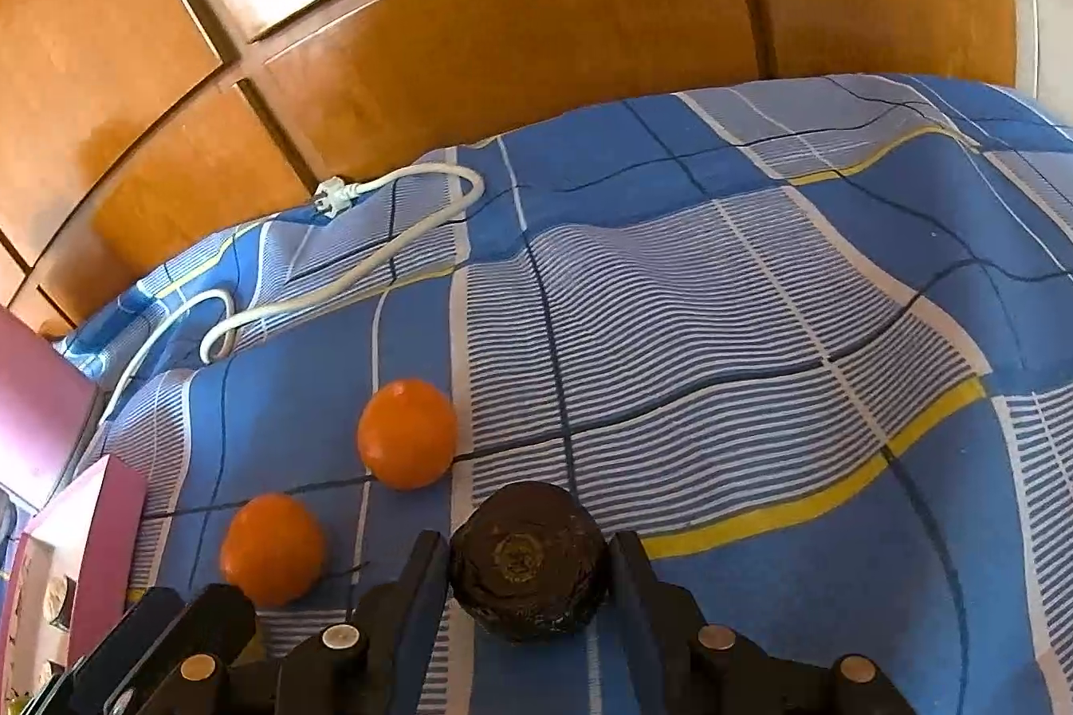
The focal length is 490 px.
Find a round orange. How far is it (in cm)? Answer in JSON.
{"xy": [406, 433], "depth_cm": 15.4}
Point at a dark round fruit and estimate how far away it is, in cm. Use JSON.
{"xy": [530, 555], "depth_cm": 10.5}
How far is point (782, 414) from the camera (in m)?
0.138
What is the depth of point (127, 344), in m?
0.389
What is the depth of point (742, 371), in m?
0.152
